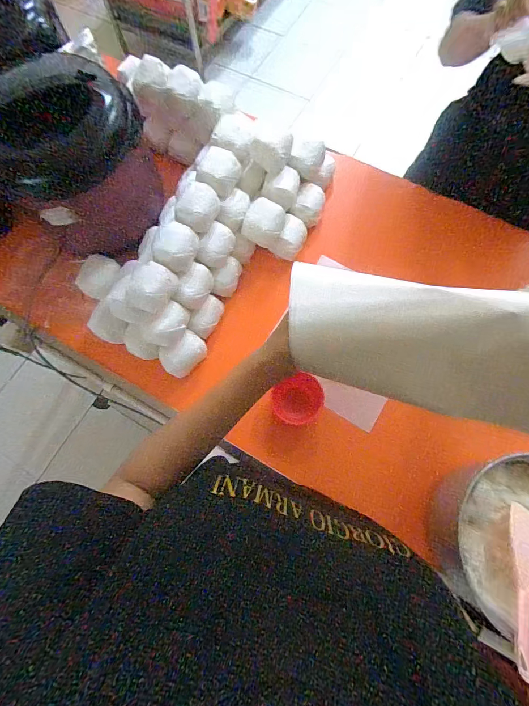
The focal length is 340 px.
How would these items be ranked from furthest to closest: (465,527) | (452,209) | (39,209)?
1. (452,209)
2. (39,209)
3. (465,527)

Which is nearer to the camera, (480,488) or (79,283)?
(480,488)

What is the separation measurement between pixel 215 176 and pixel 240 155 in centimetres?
7.7

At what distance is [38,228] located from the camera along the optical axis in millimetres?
586

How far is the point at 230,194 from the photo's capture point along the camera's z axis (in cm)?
65.0

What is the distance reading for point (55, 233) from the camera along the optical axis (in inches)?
24.01

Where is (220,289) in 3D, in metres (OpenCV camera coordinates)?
(-0.088, -0.126, 0.659)

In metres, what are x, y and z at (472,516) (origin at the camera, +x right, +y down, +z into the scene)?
(0.290, 0.228, 0.471)

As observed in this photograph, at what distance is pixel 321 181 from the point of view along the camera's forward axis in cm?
72.6

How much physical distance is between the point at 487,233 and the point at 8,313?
3.412 ft

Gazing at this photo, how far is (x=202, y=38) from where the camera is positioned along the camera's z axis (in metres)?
2.143

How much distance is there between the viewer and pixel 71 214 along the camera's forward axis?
0.619 metres

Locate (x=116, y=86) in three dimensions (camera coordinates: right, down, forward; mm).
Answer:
(-247, -445, 559)

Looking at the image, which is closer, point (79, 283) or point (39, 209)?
point (39, 209)

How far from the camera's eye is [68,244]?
2.089ft

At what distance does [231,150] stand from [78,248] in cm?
35.2

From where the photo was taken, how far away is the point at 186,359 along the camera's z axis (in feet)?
2.070

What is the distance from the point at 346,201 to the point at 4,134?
0.641 metres

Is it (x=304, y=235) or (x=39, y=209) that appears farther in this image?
(x=304, y=235)

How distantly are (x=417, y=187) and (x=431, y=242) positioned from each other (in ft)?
0.429

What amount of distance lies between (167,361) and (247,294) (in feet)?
0.691

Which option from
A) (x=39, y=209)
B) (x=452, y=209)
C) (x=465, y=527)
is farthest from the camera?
(x=452, y=209)

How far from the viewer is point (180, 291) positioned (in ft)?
1.968
